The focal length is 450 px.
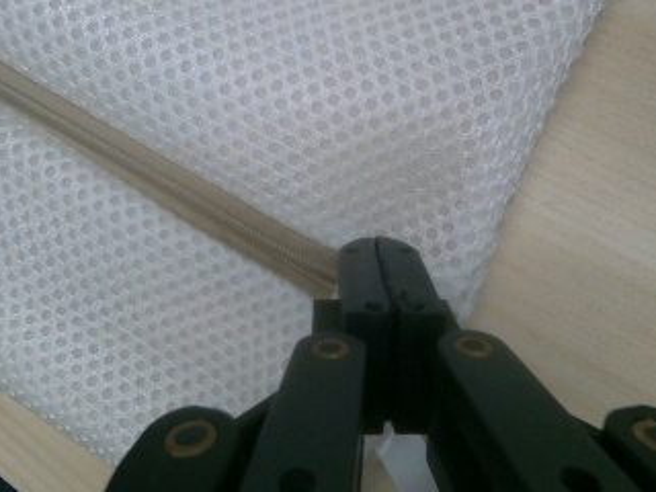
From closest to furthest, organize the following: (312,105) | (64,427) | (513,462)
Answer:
1. (513,462)
2. (312,105)
3. (64,427)

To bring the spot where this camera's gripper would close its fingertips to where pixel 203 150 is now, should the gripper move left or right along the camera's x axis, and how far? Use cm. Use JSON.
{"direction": "left", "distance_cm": 4.5}

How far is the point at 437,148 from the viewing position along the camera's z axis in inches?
3.74

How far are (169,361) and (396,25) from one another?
111 mm

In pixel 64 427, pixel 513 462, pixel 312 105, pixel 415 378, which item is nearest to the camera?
pixel 513 462

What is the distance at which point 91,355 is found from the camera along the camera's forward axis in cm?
13.1

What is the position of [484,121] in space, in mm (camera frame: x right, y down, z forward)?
(41, -32, 115)

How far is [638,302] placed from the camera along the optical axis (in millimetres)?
108

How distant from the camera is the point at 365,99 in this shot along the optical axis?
98mm

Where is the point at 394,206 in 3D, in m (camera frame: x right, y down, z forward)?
(0.015, -0.009, 0.097)

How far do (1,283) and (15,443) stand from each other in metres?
0.050

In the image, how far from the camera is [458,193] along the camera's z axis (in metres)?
0.097

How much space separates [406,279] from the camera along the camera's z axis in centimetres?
8.2

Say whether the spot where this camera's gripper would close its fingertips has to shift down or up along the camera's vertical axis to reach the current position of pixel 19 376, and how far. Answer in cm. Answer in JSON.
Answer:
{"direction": "down", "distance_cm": 3.1}

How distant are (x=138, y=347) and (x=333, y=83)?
94 mm

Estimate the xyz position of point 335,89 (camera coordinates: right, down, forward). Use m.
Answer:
(0.002, -0.037, 0.106)

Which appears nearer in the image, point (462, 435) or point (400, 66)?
point (462, 435)

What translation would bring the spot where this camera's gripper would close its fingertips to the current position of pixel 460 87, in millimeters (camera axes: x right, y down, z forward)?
(25, -50, 4)

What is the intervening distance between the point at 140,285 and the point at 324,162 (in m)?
0.070

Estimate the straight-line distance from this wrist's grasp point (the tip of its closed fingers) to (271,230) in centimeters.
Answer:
3.0

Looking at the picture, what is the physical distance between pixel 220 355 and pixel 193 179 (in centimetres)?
5.1

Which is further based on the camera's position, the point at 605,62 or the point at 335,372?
the point at 605,62

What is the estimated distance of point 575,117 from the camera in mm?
112

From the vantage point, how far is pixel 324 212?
100mm

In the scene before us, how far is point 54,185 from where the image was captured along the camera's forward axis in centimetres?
12.5

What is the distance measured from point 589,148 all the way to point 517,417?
0.084 metres

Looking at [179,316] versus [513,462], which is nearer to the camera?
[513,462]
